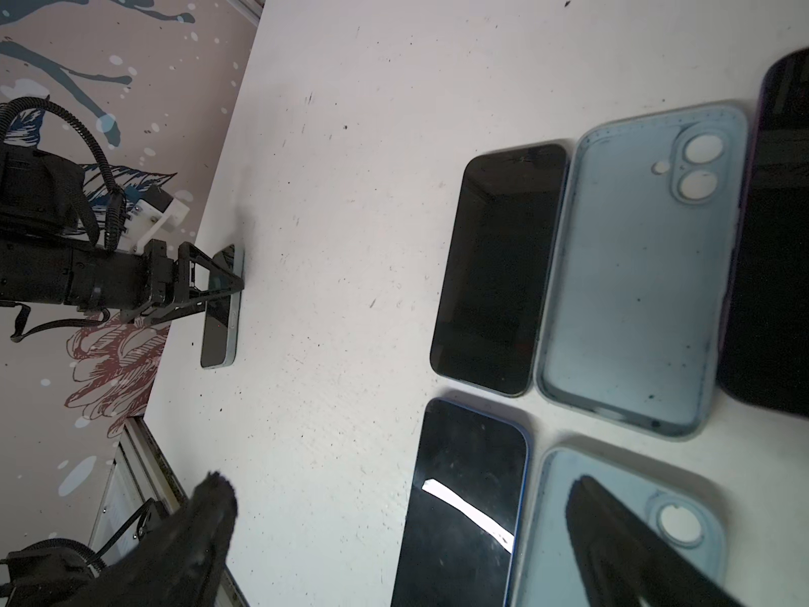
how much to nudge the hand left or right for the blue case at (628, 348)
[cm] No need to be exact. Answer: Right: 12 cm
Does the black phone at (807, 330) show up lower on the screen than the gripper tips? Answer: No
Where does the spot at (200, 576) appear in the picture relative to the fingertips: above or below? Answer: Below
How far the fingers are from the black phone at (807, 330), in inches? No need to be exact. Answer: 7 in
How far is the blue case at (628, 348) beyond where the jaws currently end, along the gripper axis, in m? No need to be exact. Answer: 0.08 m
